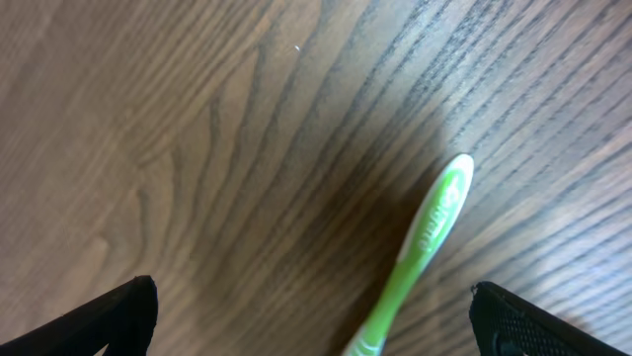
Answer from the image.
Depth of the surface at (98, 62) from the viewer? In inches, please.
6.3 inches.

Depth of the surface at (152, 327) from the viewer? In inches, please.
3.7 inches.

Depth of the surface at (411, 137) from the viewer? In inches, please.
5.2 inches.

Depth of the surface at (300, 30) from the viewer? In inches, please.
5.3 inches.

Depth of the surface at (580, 211) from the viewer? In inches, please.
4.8 inches.

Depth of the surface at (282, 164) from the viewer? In inches, please.
5.8 inches.

